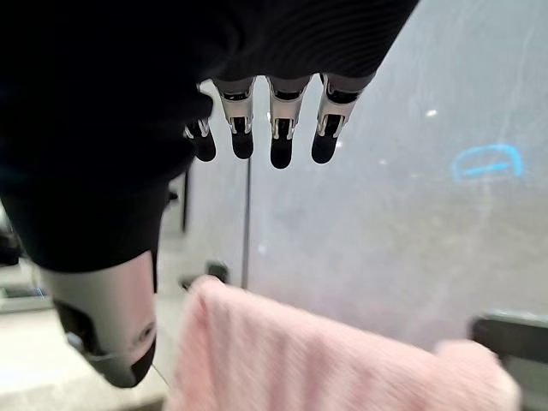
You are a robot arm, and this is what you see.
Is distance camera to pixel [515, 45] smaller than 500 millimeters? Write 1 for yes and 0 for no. 1
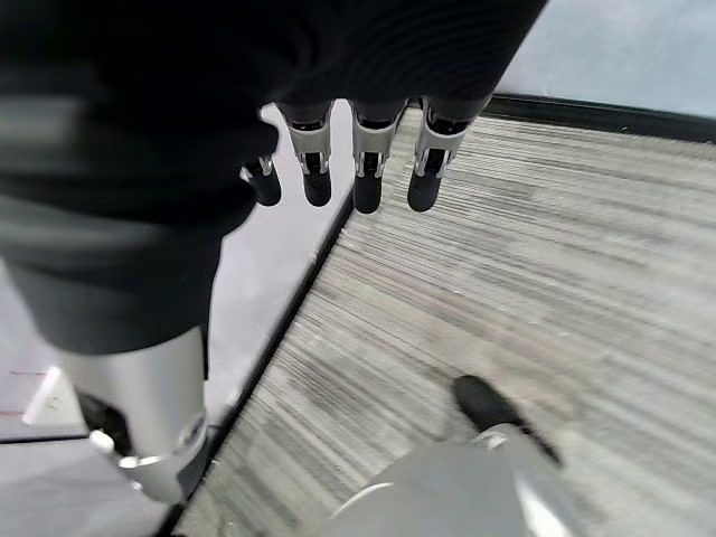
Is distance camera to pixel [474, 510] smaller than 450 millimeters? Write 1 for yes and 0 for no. 1
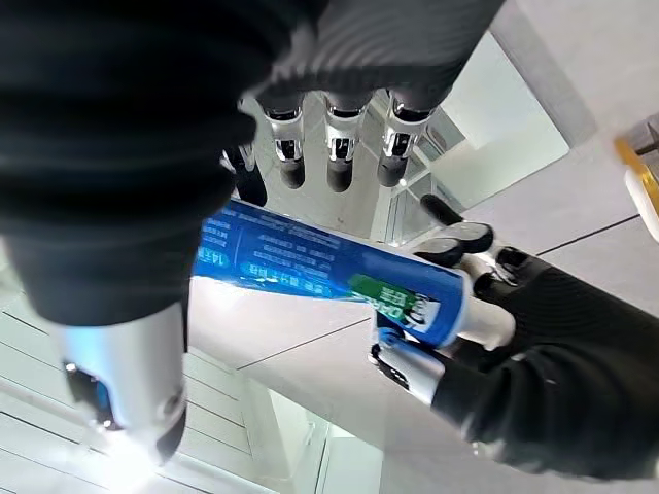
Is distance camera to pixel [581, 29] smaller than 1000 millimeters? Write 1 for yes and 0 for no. 1
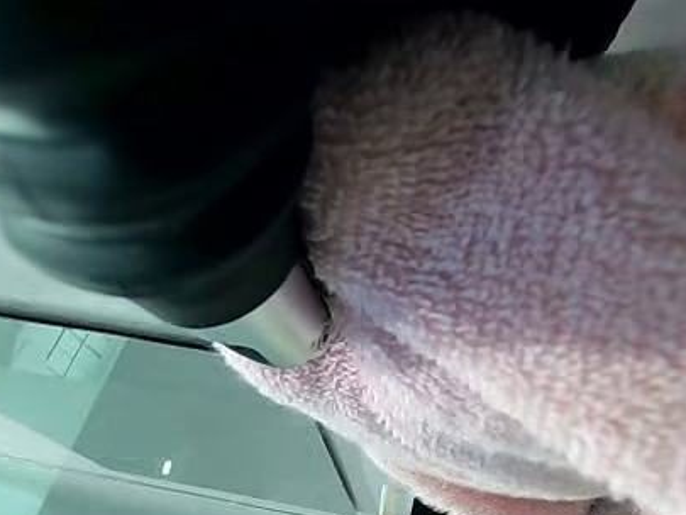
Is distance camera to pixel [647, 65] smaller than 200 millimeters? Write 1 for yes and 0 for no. 1
